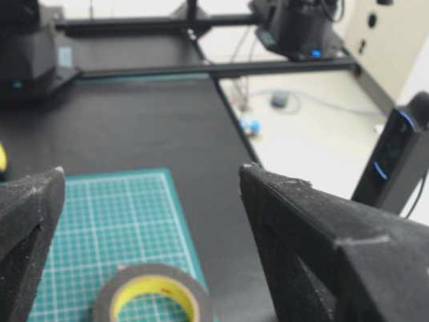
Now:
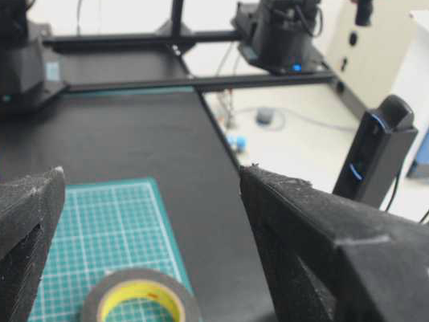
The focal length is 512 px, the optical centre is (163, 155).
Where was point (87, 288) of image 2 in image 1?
[99, 282]
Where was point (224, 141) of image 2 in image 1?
[240, 130]
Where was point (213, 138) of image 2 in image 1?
[229, 127]
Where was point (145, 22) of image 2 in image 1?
[160, 5]
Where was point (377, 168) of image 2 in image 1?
[404, 168]
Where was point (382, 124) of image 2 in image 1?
[411, 122]
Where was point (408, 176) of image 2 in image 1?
hidden
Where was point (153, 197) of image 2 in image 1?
[167, 188]
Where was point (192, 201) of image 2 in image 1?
[207, 192]
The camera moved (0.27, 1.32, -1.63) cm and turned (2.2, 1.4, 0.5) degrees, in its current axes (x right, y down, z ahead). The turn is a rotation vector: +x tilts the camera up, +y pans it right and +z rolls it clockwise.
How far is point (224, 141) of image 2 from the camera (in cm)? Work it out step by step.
In image 1: (240, 130)
Lens distortion: small
Without the rotation = (240, 130) rotated by (-2.2, -1.4, -0.5) degrees = (227, 149)
Disparity in y = 149 - 141 = 8 px, too small to triangulate
Depth ≈ 76.8 cm
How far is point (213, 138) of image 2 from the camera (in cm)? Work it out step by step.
In image 1: (229, 127)
Lens distortion: small
Without the rotation = (229, 127) rotated by (-2.2, -1.4, -0.5) degrees = (216, 146)
Disparity in y = 146 - 138 = 8 px, too small to triangulate
Depth ≈ 77.1 cm
